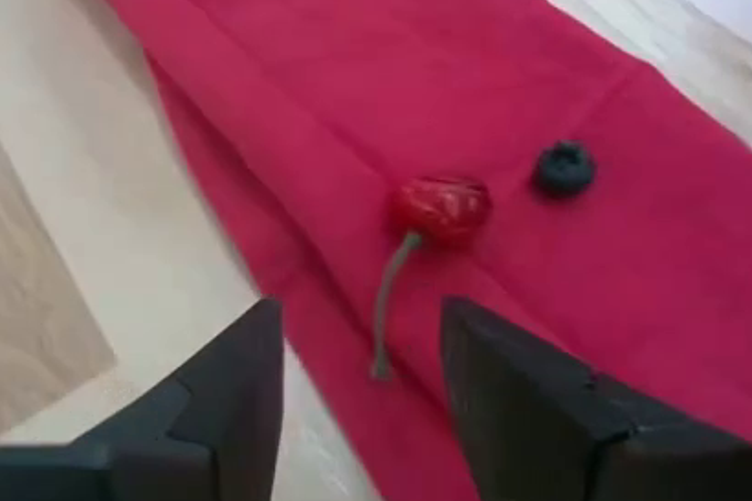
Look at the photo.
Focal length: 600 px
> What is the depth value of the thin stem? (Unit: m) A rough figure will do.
The camera is 0.14 m from the thin stem.
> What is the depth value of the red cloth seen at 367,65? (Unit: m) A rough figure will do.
The camera is 0.18 m from the red cloth.
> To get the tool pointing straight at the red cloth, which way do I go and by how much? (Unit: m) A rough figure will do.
Move 0.01 m to the right and 0.04 m up to align with the red cloth.
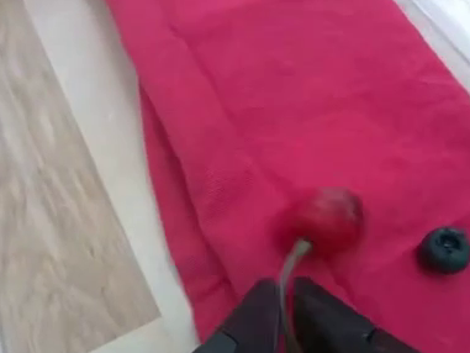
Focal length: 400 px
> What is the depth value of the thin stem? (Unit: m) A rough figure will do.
The camera is 0.12 m from the thin stem.
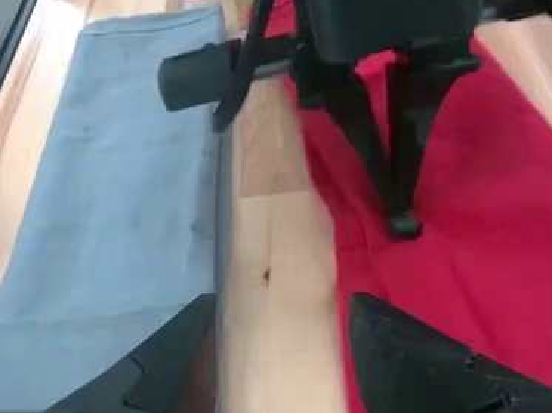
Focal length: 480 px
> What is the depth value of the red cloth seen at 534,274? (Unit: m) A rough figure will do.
The camera is 0.20 m from the red cloth.
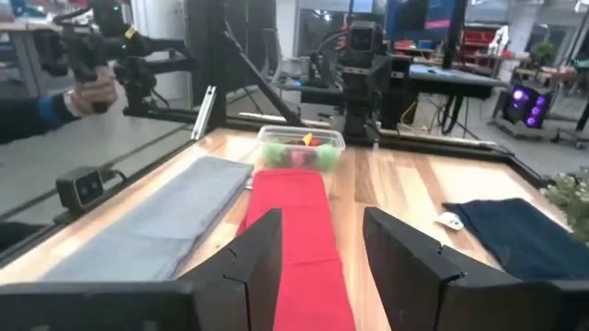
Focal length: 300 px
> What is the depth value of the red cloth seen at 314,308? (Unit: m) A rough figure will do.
The camera is 0.28 m from the red cloth seen at 314,308.
